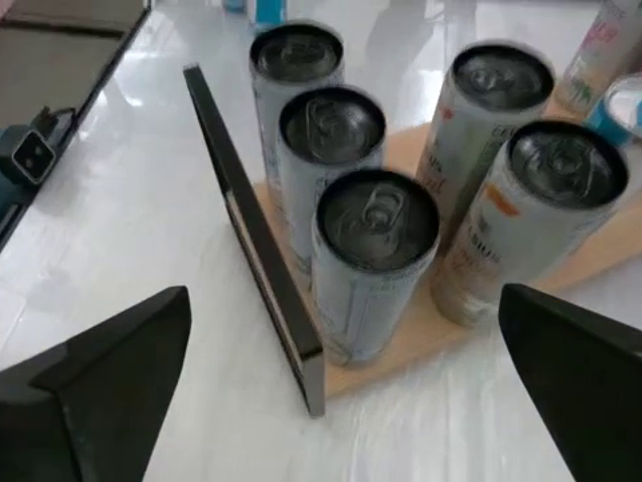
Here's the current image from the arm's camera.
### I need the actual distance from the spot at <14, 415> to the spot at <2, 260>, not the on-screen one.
The distance from the spot at <14, 415> to the spot at <2, 260> is 0.453 m.

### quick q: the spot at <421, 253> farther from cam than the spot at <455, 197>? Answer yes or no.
no

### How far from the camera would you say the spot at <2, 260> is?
The spot at <2, 260> appears at a camera distance of 0.408 m.

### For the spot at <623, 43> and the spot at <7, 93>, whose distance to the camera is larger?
From the camera's viewpoint, the farther of the spot at <623, 43> and the spot at <7, 93> is the spot at <7, 93>.

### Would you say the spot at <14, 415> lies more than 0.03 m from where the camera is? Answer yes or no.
yes

